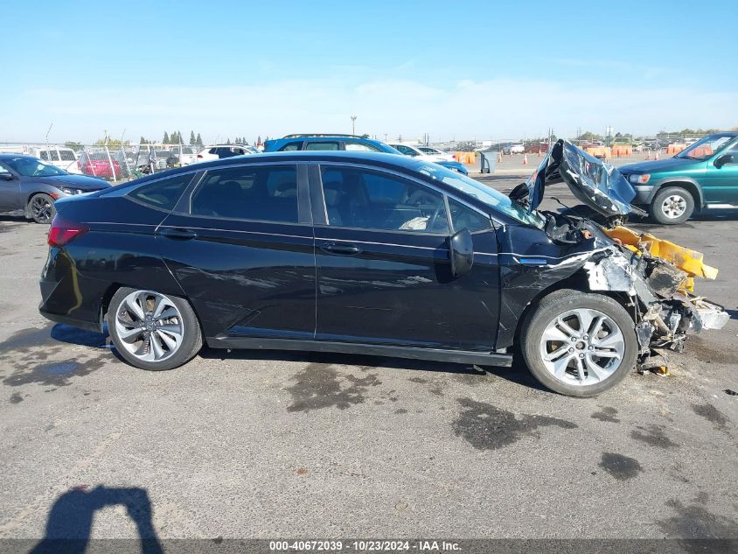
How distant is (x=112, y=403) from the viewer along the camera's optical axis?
151 inches

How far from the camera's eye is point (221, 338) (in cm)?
421

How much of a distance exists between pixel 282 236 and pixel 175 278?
0.90 meters

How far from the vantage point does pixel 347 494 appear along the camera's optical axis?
9.36 ft

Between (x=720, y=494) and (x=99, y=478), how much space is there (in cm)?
326

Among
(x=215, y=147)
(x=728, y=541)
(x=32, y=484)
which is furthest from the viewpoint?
(x=215, y=147)

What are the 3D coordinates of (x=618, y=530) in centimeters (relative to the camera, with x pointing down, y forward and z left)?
(119, 258, -117)

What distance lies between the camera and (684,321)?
13.3 feet

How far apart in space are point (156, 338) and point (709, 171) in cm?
1060

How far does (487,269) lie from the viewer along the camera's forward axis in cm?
372

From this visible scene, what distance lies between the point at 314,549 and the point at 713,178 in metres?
11.0

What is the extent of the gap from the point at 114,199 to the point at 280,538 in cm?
306

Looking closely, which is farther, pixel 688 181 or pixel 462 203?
pixel 688 181

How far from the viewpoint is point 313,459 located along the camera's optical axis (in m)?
3.14

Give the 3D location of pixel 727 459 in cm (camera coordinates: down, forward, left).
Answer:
(103, 311, -202)

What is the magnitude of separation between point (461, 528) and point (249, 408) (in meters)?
1.71

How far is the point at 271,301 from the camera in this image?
4016 millimetres

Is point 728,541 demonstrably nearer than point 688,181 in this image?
Yes

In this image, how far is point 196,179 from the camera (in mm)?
4239

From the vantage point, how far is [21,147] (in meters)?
24.4

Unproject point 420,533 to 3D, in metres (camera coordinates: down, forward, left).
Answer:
(1.19, 2.57, -0.24)

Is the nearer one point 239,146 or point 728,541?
point 728,541

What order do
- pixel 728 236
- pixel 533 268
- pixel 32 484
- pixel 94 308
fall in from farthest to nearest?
pixel 728 236, pixel 94 308, pixel 533 268, pixel 32 484
